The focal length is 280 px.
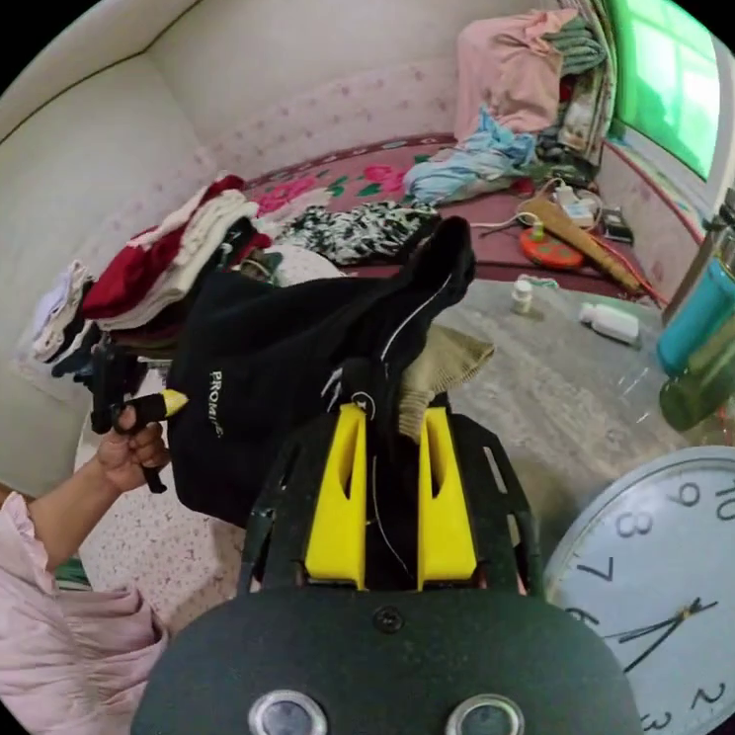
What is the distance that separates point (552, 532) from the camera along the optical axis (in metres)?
0.328

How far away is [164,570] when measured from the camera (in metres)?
0.469

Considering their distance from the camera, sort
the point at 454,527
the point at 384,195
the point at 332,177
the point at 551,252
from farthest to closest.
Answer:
the point at 332,177 → the point at 384,195 → the point at 551,252 → the point at 454,527

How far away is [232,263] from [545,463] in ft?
2.446

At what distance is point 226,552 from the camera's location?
0.463 meters

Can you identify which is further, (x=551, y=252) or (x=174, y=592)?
(x=551, y=252)

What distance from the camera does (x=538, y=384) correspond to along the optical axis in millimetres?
470

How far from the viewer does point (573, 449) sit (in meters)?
0.389

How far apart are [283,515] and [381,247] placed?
1015mm

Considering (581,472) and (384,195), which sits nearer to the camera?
(581,472)

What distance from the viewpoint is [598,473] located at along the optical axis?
1.153 feet

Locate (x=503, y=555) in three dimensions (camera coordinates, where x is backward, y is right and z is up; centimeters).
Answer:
(-5.3, 3.4, -4.6)

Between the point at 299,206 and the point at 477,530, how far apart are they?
1.958 meters

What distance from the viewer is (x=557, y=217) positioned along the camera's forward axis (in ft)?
2.716

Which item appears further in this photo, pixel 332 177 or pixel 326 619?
pixel 332 177

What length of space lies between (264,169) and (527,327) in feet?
10.378

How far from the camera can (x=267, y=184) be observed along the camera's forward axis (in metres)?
2.296

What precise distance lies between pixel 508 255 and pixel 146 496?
1395mm

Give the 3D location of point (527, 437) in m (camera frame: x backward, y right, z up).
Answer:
(-0.426, 0.281, -0.116)

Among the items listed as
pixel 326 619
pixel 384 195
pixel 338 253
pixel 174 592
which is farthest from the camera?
pixel 384 195

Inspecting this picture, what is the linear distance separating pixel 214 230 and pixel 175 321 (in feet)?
0.672

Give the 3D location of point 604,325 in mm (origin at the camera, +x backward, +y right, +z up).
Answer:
(-470, 510, 111)

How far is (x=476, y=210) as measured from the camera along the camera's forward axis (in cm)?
105.1
